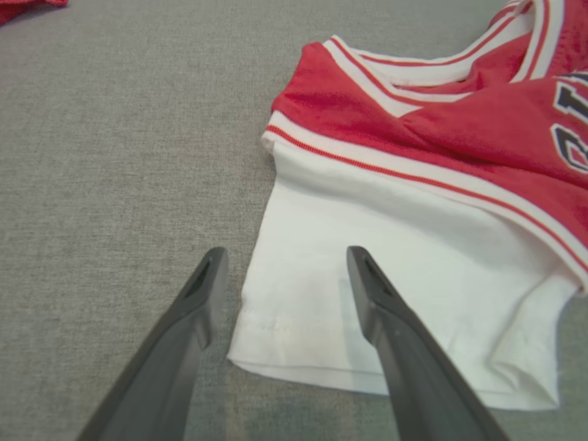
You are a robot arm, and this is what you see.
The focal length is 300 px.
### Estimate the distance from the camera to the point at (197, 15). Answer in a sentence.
Relative to the camera, the point at (197, 15) sits at a depth of 229 millimeters.

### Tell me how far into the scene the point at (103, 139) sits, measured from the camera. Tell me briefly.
The point at (103, 139) sits 153 millimeters from the camera.

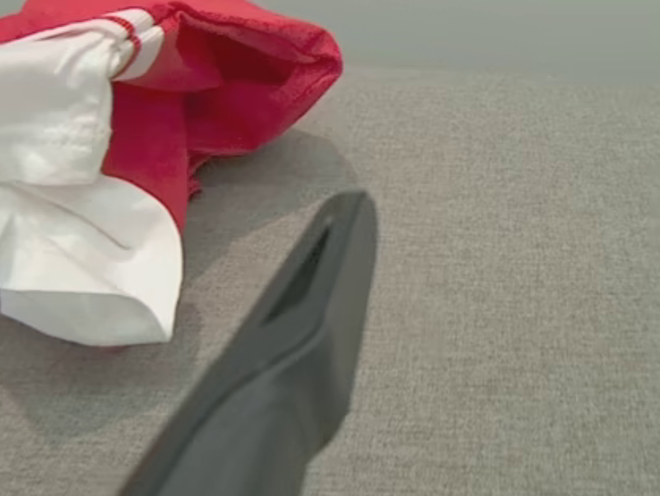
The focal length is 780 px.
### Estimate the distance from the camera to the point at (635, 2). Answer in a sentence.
Relative to the camera, the point at (635, 2) sits at a depth of 672 millimeters.

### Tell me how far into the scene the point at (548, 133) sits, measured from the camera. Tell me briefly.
The point at (548, 133) sits 374 millimeters from the camera.

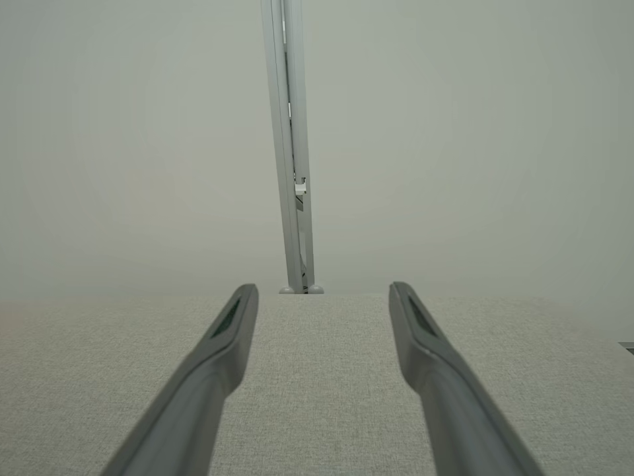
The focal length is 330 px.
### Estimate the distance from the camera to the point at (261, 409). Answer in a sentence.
Relative to the camera, the point at (261, 409) sits at a depth of 271 millimeters.

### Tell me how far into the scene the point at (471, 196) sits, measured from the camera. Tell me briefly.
The point at (471, 196) sits 722 millimeters from the camera.

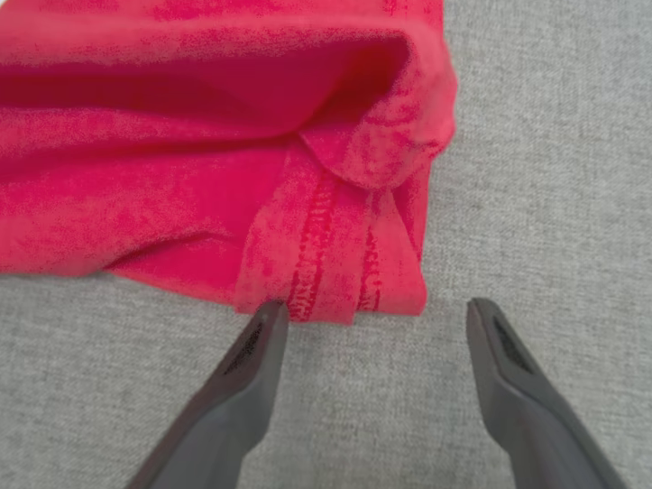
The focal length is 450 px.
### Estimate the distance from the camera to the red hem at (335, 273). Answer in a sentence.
Relative to the camera, the red hem at (335, 273) sits at a depth of 108 millimeters.

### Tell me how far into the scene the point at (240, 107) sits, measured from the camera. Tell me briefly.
The point at (240, 107) sits 112 millimeters from the camera.

